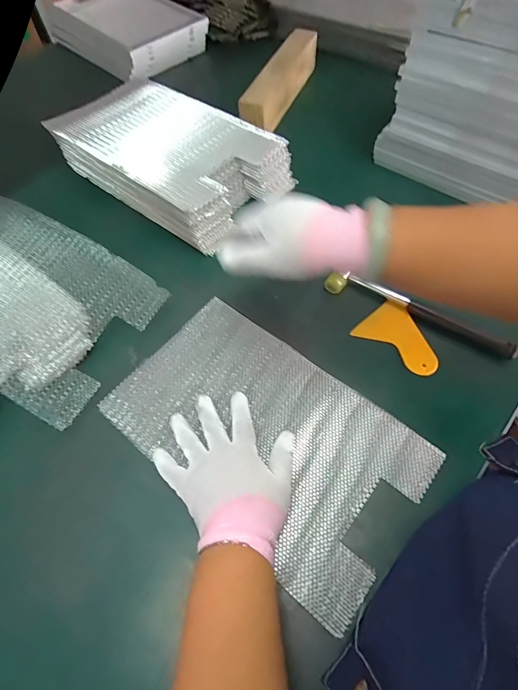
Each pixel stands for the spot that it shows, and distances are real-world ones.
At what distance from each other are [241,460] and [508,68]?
0.54 metres

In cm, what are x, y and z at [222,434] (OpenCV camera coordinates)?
(-3.9, 9.5, 39.4)

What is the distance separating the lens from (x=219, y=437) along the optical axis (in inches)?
15.43

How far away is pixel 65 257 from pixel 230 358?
0.789 feet

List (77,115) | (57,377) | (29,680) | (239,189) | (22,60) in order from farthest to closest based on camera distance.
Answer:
(22,60) > (77,115) > (239,189) > (57,377) > (29,680)

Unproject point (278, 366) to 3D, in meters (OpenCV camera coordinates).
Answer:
(0.023, 0.026, 0.446)

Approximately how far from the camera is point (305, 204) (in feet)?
1.12

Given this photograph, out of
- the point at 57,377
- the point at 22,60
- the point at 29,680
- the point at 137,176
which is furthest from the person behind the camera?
the point at 22,60

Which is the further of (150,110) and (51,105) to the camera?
(51,105)

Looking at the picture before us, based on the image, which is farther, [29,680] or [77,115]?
[77,115]

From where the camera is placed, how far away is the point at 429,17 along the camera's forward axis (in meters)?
0.46

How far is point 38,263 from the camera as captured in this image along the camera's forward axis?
46.2 centimetres

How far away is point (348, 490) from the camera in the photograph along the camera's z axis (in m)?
0.38

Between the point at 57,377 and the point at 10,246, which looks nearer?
the point at 57,377

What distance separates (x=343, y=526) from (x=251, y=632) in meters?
0.13

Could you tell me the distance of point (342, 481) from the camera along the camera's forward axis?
38.4cm

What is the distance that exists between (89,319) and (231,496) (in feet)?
0.87

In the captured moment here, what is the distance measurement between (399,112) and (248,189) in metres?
0.24

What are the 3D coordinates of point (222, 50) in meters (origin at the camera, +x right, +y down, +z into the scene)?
(-0.086, -0.683, 0.866)

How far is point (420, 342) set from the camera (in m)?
0.46

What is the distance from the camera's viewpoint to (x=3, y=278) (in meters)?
0.46

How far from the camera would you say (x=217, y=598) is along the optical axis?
0.903 ft

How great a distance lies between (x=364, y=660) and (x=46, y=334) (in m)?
0.42
